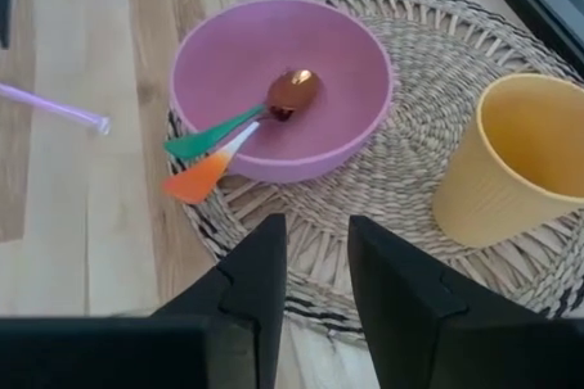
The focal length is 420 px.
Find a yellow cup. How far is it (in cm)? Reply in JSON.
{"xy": [542, 162], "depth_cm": 26.2}
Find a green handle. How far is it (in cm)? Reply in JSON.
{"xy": [188, 146], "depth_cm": 24.0}
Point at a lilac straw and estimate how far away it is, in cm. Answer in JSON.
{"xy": [73, 113], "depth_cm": 35.4}
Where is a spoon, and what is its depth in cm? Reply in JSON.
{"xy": [191, 185], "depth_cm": 20.3}
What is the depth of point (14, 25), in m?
0.41
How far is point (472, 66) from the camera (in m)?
0.40
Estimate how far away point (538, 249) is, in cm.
29.6
